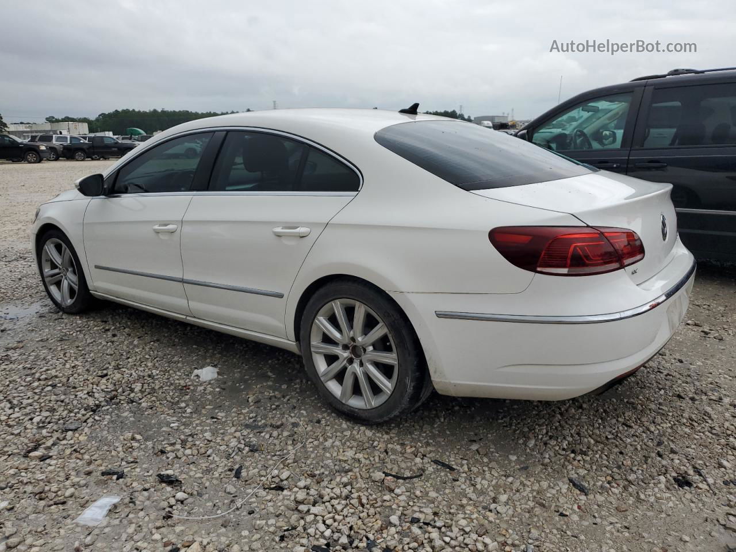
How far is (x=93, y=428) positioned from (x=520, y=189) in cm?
242

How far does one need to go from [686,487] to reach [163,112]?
80.5 metres

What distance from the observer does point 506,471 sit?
256 cm

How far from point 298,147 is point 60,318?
108 inches

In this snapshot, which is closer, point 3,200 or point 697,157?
point 697,157

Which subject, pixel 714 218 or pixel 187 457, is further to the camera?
pixel 714 218

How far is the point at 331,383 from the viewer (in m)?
2.99

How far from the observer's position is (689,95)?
16.4 ft

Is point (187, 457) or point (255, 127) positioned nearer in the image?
point (187, 457)

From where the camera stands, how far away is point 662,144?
5.12 metres

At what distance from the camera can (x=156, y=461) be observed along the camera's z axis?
2.66 meters

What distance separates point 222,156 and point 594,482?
8.72 ft

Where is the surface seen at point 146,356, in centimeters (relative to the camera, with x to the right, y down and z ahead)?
(-148, 54, 384)

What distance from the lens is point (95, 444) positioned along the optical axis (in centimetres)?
281

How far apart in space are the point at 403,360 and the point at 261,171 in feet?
4.57

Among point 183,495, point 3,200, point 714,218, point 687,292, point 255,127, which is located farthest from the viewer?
point 3,200

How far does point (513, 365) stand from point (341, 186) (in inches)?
47.3

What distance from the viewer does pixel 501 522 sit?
2.25 meters

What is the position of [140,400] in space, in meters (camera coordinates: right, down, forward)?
(-1.29, 0.70, 3.24)

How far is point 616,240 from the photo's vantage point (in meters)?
2.35

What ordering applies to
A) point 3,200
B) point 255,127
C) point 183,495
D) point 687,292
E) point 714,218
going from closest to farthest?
point 183,495 → point 687,292 → point 255,127 → point 714,218 → point 3,200

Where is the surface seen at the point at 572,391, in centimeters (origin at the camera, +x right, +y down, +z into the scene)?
(85, 48, 237)

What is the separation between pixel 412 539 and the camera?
216cm
